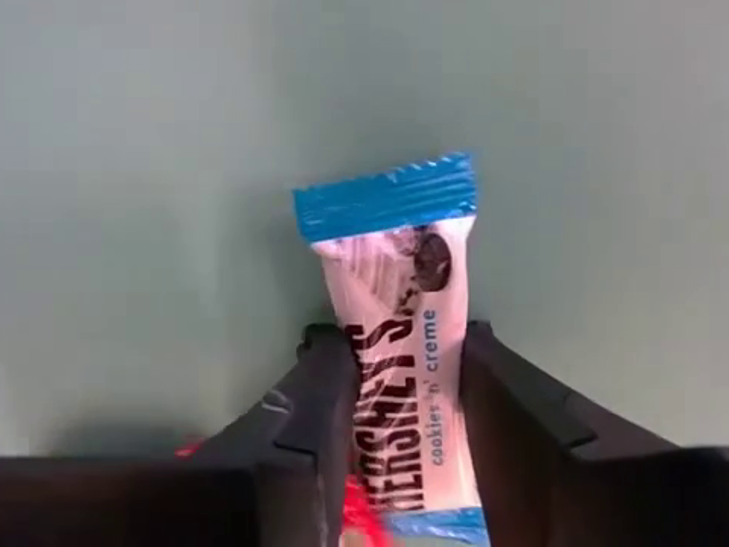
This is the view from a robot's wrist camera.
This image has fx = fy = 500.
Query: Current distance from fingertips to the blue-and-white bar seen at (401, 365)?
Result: 0.6 inches.
